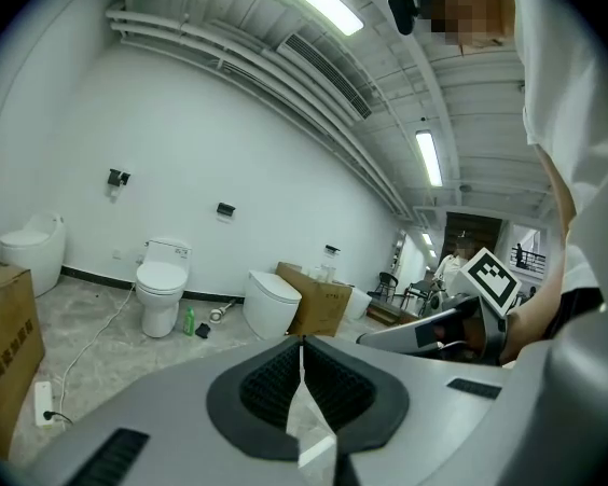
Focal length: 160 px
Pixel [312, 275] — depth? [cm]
About 170.8 cm
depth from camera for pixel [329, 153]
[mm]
About 2483 mm
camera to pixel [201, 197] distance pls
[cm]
About 153.0 cm
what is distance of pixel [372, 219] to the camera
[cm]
About 355.7 cm
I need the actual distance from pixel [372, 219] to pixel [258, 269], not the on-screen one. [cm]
About 277.3 cm
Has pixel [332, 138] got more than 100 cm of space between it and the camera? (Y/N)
Y
